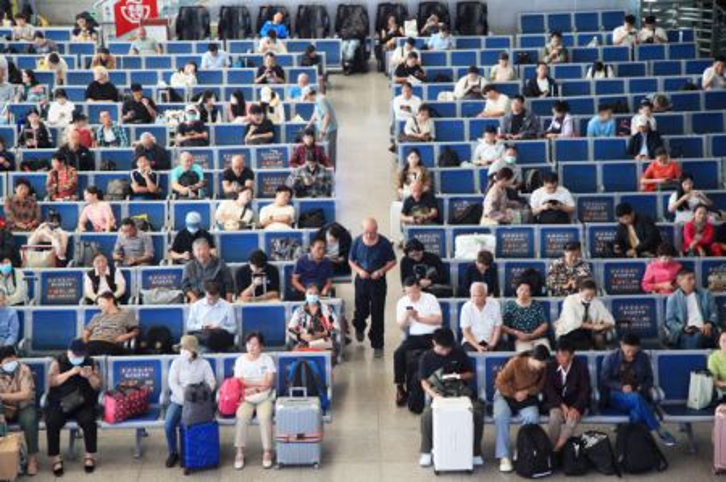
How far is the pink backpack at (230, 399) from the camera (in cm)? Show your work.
Endpoints: (232, 376), (226, 417)
Real size ≈ 35.5 cm
Size in the image = √((232 - 226)² + (417 - 376)²) = 41 px
Focal length ≈ 1520 px
Distance = focal length × real size / size in the image = 1520 × 35.5 / 41 = 1316.1 cm
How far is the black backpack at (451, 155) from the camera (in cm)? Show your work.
Endpoints: (438, 160), (461, 160)
Real size ≈ 28.9 cm
Size in the image = 461 - 438 = 23 px
Distance = focal length × real size / size in the image = 1520 × 28.9 / 23 = 1909.9 cm
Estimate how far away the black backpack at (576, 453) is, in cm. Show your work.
Endpoints: (574, 436), (574, 475)
Real size ≈ 32.8 cm
Size in the image = 475 - 436 = 39 px
Distance = focal length × real size / size in the image = 1520 × 32.8 / 39 = 1278.4 cm
